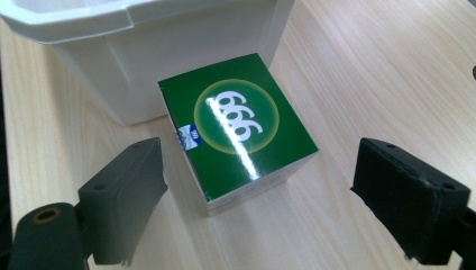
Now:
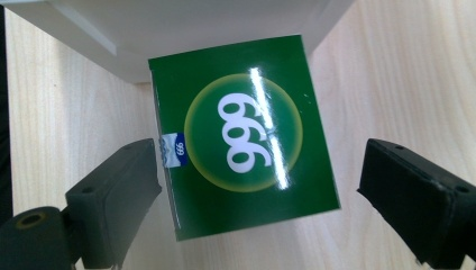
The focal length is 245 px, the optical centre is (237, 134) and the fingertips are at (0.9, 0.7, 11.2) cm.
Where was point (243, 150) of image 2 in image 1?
[241, 125]
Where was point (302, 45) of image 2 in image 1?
[261, 59]
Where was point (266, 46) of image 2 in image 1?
[239, 61]
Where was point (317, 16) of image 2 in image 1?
[263, 42]
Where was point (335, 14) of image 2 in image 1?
[275, 41]
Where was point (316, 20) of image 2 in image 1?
[263, 46]
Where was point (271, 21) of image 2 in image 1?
[237, 50]
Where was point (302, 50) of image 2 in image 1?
[262, 62]
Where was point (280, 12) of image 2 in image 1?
[242, 42]
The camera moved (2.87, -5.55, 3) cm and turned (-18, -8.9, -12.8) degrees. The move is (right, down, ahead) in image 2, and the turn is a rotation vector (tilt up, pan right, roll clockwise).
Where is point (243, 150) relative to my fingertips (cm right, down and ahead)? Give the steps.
In image 1: (241, 125)
Lens distortion: small
With the camera's turn undone = (241, 125) rotated by (18, 8.9, 12.8) degrees = (292, 50)
Shift in y = 50 − 150 = -100 px
Pixels from centre = 50 − 134 = -84 px
Depth = (focal length × move down − pixels from centre × move ahead) ÷ shift = (245 × (-5.55) − (-84) × 3) ÷ (-100) = (-1359.75 − (-252)) ÷ (-100) = -1107.75 ÷ (-100) = 11.1 cm
Right of the camera = (x − centre x) × depth ÷ focal length = (243 − 237) × 11.1 ÷ 245 = 0.3 cm
Down from the camera = (y − centre y) × depth ÷ focal length = (150 − 134) × 11.1 ÷ 245 = 0.7 cm
Offset = (right, down, depth) − fingertips = (0.3, 0.7, 11.1) − (0.9, 0.7, 11.2) = (-0.6, 0.0, -0.1) cm
Would the fingertips close on that exact spot? yes
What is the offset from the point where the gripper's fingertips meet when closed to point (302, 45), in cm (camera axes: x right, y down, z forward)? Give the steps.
In image 1: (261, 59)
Lens distortion: small
With the camera's turn undone = (261, 59) rotated by (18, 8.9, 12.8) degrees = (337, -28)
Shift in y = -28 − 45 = -73 px
Pixels from centre = -28 − 134 = -162 px
Depth = (focal length × move down − pixels from centre × move ahead) ÷ shift = (245 × (-5.55) − (-162) × 3) ÷ (-73) = (-1359.75 − (-486)) ÷ (-73) = -873.75 ÷ (-73) = 12.0 cm
Right of the camera = (x − centre x) × depth ÷ focal length = (302 − 237) × 12.0 ÷ 245 = 3.2 cm
Down from the camera = (y − centre y) × depth ÷ focal length = (45 − 134) × 12.0 ÷ 245 = -4.4 cm
Offset = (right, down, depth) − fingertips = (3.2, -4.4, 12.0) − (0.9, 0.7, 11.2) = (2.3, -5.1, 0.8) cm
Would the fingertips close on that exact spot? no
